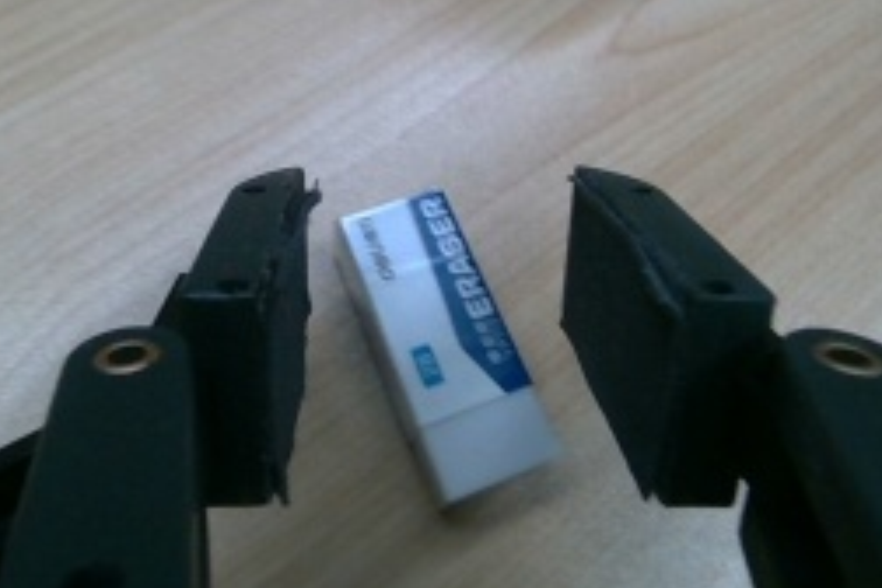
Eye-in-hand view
<question>What does the white eraser near <470, 411> measure across?</question>
<answer>18mm</answer>
<question>What's the biggest dimension of the white eraser near <470, 411>?</question>
<answer>42mm</answer>
<question>Checking: how far is the white eraser near <470, 411> from my camera right now?</question>
<answer>103mm</answer>
